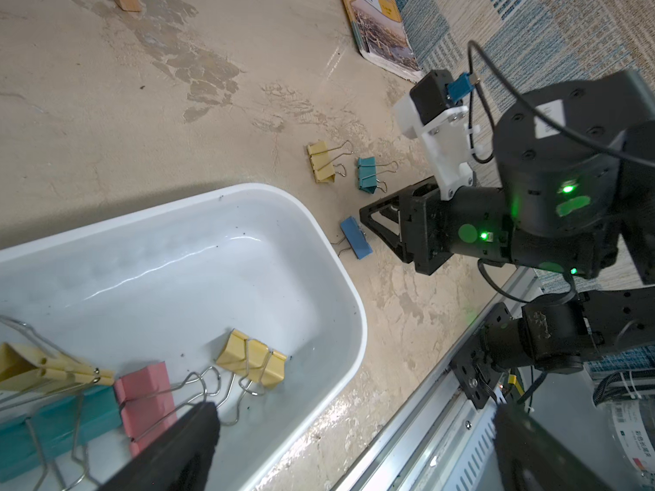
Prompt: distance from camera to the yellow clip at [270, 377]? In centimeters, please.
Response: 23.0 centimeters.

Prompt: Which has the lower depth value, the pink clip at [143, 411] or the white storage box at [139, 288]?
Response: The pink clip.

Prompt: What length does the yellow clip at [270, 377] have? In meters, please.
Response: 0.051 meters.

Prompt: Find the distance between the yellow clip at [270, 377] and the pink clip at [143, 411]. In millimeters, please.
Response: 81 millimeters.

